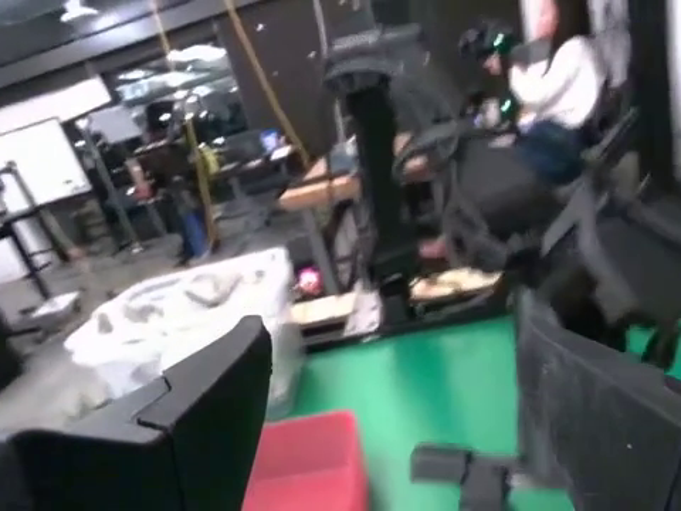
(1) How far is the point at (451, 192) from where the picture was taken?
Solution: 34.7 centimetres.
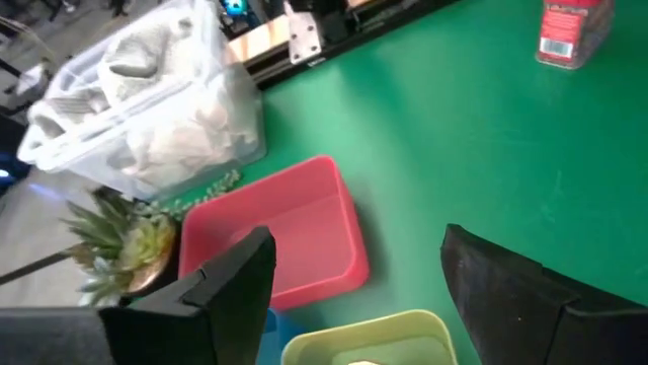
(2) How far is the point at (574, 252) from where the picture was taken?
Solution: 27.9 centimetres.
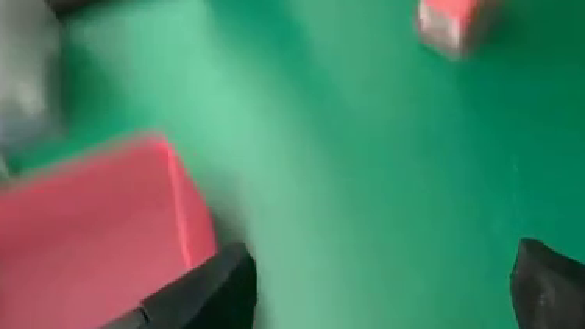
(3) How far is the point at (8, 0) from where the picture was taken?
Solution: 41.4 centimetres.
